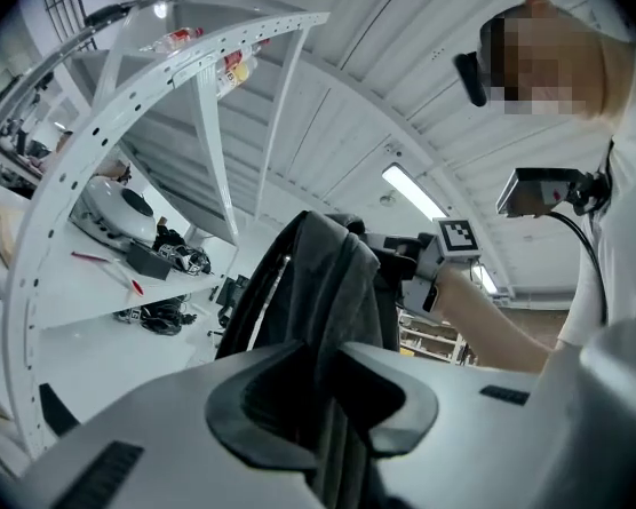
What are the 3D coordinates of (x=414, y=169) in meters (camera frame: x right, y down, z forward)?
(1.035, -0.917, 1.621)

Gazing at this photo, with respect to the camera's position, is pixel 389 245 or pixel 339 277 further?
pixel 389 245

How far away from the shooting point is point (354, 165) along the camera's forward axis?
1.942 metres

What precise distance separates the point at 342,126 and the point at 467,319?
74.79 inches

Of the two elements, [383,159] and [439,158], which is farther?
[383,159]

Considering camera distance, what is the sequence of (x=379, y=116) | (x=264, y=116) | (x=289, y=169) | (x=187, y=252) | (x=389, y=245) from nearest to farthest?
1. (x=389, y=245)
2. (x=264, y=116)
3. (x=187, y=252)
4. (x=379, y=116)
5. (x=289, y=169)

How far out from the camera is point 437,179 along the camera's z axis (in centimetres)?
143.9

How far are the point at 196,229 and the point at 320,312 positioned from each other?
203.6 cm

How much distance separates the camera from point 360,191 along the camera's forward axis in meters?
2.346

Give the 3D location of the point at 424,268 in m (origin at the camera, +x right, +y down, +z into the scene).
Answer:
(0.135, 0.017, 0.197)

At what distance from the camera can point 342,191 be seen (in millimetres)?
2504

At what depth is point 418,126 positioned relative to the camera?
3.860 feet

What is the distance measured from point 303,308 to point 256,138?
0.998 m

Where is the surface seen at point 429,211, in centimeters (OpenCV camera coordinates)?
(122.8, -48.7, 169.4)

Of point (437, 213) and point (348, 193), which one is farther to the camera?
point (348, 193)

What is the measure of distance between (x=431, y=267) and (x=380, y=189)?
2247 millimetres

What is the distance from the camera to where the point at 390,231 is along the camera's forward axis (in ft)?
9.870

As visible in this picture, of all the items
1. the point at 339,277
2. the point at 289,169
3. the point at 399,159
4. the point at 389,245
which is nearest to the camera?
the point at 339,277

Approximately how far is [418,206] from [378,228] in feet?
4.546

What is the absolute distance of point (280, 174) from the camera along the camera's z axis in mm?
2653

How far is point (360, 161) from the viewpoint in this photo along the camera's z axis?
6.051 ft

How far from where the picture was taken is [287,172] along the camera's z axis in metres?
2.547

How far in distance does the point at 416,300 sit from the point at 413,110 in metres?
1.638
